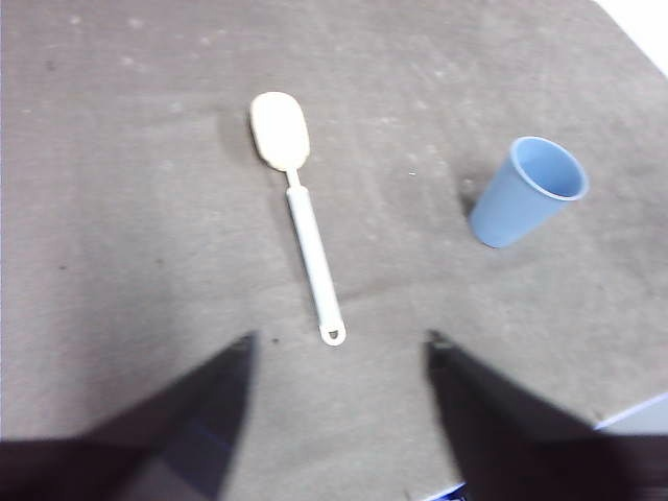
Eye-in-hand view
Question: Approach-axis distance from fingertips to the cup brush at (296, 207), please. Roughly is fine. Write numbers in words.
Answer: thirty-four centimetres

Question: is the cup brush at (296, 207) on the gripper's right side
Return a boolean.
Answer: false

